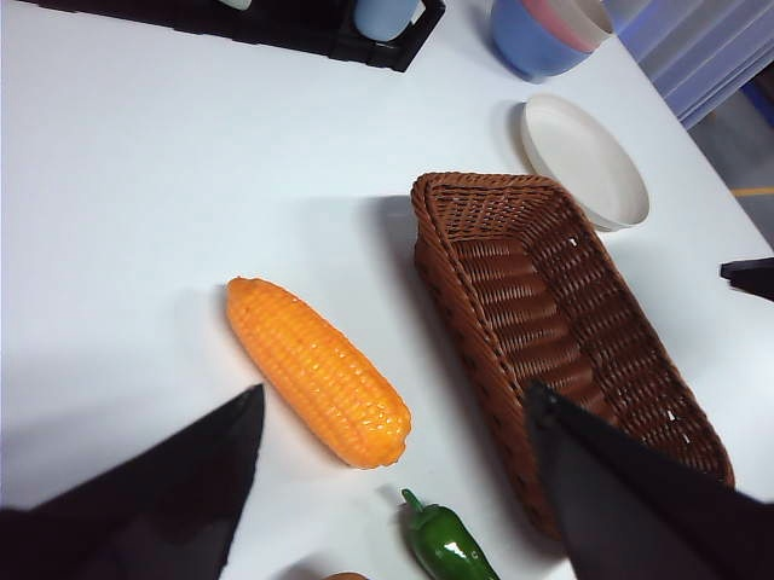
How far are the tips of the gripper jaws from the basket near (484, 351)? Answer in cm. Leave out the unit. 22.0
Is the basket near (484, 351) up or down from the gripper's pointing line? down
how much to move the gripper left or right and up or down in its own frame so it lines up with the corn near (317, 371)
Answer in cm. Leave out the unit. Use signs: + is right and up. -4.2, -7.3
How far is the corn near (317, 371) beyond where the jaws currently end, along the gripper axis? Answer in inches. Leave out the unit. 5.8
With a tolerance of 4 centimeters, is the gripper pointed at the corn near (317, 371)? no
